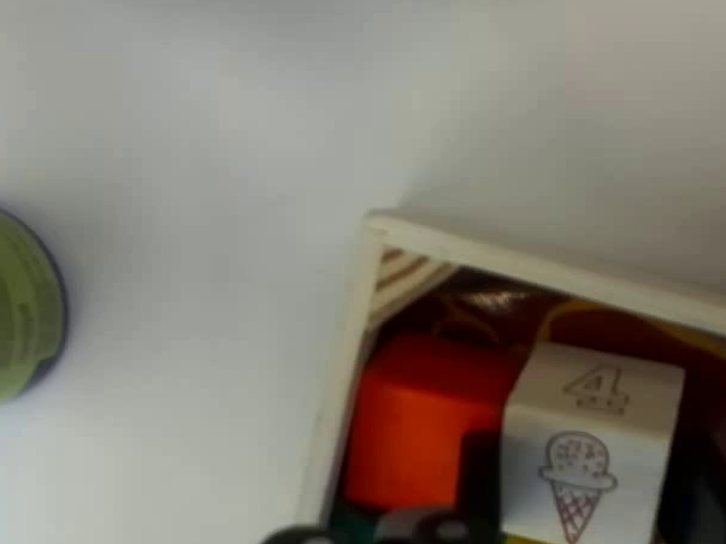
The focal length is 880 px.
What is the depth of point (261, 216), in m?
0.202
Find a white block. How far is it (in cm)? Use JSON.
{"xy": [590, 411], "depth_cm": 15.9}
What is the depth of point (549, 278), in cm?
15.0
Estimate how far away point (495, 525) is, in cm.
13.2
